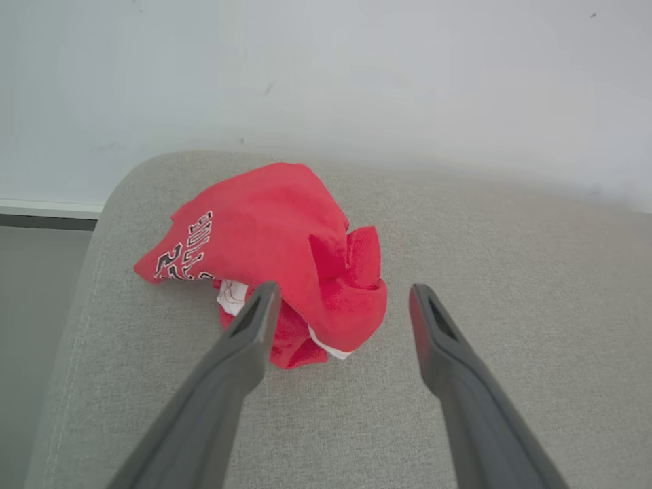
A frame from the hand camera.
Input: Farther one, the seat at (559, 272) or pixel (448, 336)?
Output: The seat at (559, 272).
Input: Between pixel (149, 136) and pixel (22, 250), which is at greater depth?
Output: Pixel (22, 250).
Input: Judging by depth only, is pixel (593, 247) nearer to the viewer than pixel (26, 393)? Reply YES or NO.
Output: YES.
